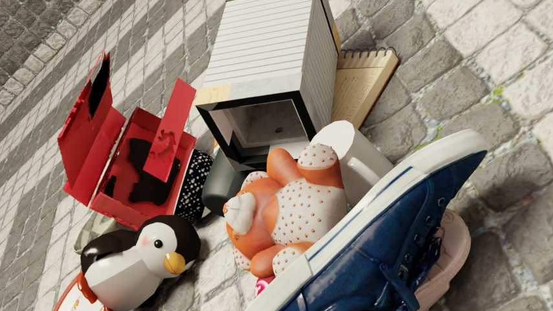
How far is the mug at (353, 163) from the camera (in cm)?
72.5
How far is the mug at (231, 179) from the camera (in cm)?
91.1
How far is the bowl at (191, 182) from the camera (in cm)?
98.9
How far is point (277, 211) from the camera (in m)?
0.653
